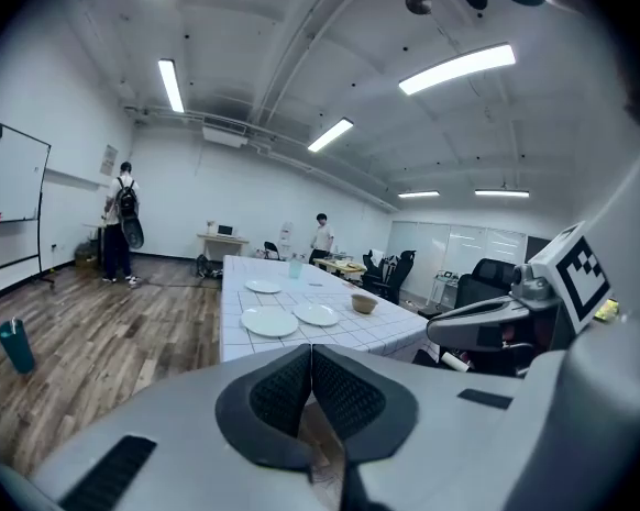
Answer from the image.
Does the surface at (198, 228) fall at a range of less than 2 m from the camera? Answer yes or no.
No
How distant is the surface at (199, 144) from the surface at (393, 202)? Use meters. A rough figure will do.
6.1 m
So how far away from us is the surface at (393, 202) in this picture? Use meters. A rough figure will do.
5.7 m
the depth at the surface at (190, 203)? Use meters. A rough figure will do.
3.1 m
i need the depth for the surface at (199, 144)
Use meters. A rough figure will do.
2.9 m
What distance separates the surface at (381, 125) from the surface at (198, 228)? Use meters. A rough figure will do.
4.6 m
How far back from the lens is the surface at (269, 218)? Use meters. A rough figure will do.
4.0 m
